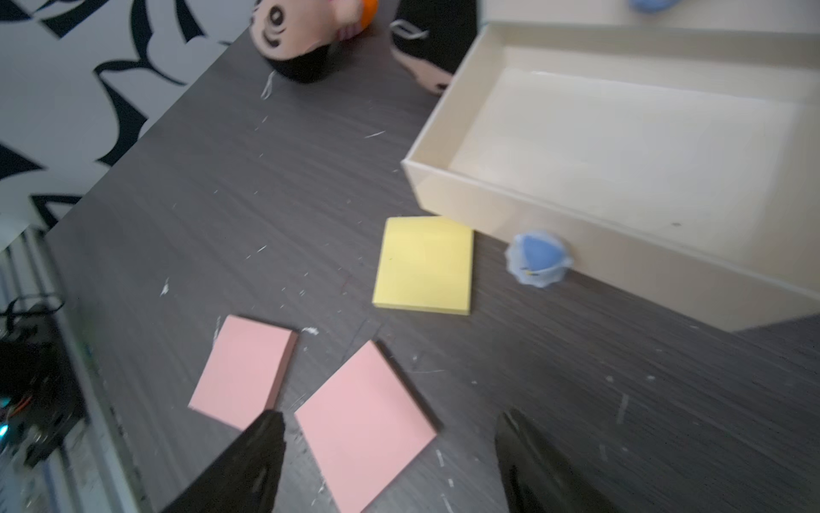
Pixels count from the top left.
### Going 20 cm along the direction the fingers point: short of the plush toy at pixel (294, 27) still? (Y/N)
Y

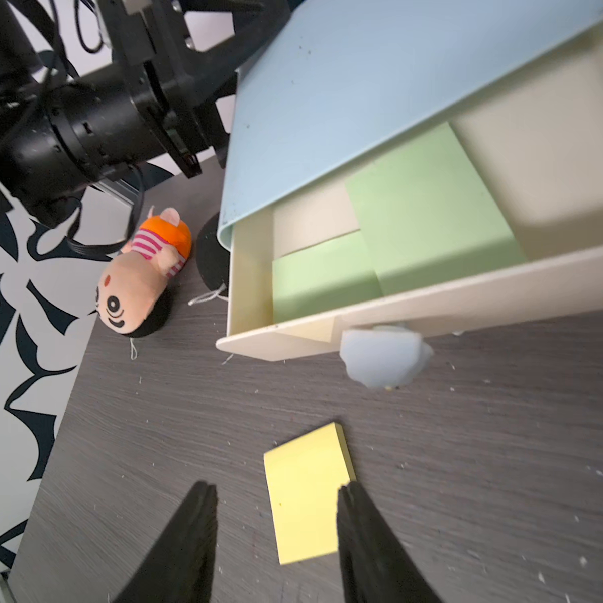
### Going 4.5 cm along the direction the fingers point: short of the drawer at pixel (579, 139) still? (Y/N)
Y

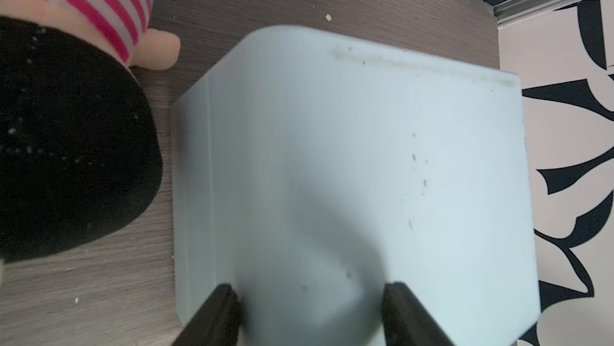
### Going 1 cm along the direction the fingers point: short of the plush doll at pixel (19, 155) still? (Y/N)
Y

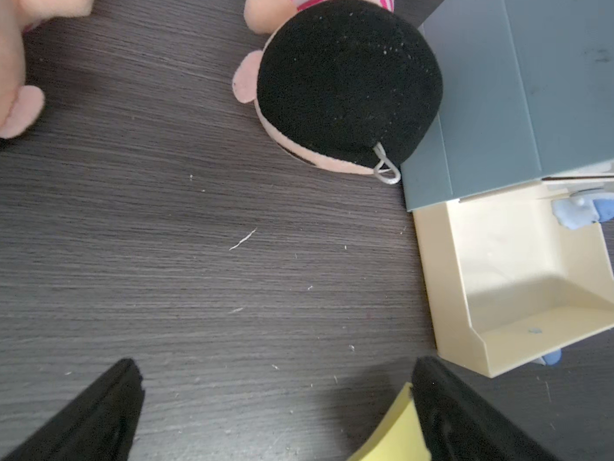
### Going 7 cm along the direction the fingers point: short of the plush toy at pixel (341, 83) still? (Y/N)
Y

